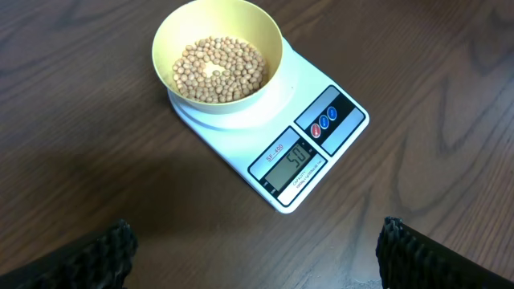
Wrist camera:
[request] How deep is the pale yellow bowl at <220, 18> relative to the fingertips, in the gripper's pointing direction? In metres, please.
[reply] Estimated 0.238 metres.
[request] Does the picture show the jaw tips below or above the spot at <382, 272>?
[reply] In the picture, the jaw tips are above the spot at <382, 272>.
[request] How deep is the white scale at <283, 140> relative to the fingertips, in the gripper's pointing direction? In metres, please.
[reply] Estimated 0.178 metres.
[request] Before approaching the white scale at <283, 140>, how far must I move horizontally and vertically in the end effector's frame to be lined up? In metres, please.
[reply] The in-plane displacement from the gripper axis to the white scale at <283, 140> amounts to 0.026 metres to the right and 0.044 metres down.
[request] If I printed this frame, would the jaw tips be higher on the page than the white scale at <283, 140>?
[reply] No.
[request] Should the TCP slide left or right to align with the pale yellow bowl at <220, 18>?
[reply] I'm going with left.
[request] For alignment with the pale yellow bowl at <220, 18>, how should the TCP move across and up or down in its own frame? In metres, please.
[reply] It's 0.041 metres to the left and 0.071 metres up.
